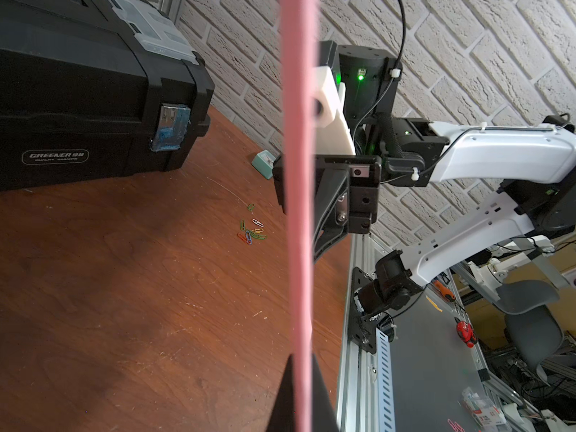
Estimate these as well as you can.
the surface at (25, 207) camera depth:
30.3 cm
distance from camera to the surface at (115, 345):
26.9 cm
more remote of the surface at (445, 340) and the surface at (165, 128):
The surface at (445, 340)
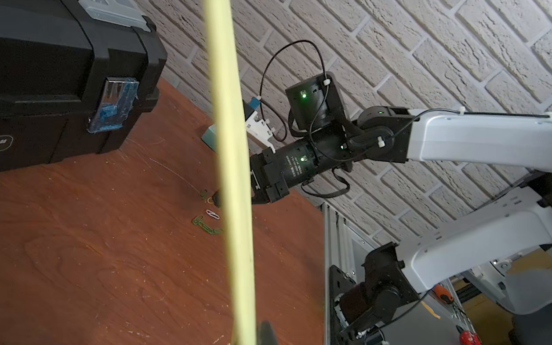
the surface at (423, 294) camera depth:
46.5 cm
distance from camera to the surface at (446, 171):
72.4 cm
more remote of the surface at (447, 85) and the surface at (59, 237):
The surface at (447, 85)
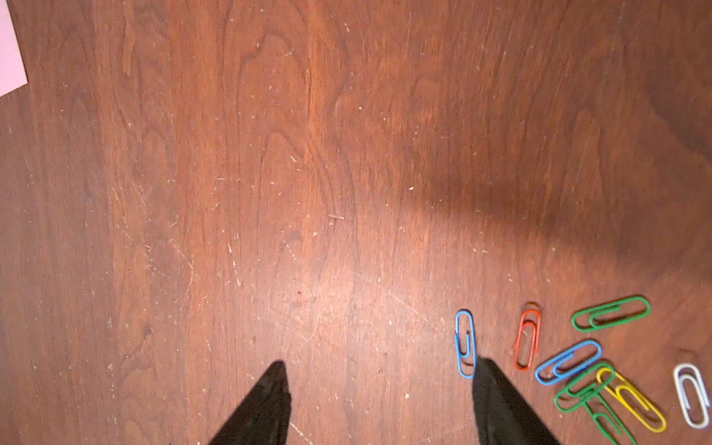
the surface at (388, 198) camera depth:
15.2 cm
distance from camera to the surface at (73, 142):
22.3 cm
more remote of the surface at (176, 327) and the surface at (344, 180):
The surface at (176, 327)
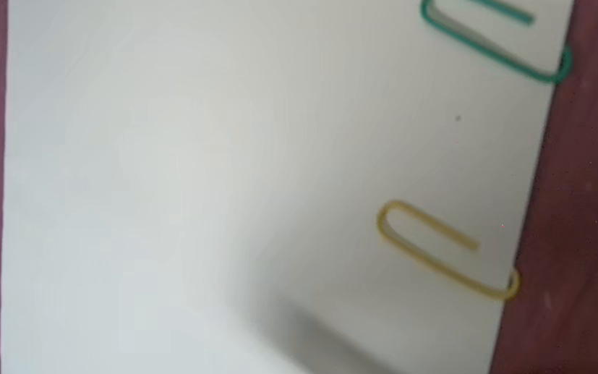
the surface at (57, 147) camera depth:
14.4 cm
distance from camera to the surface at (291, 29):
10.3 cm
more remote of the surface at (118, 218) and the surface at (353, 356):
The surface at (118, 218)
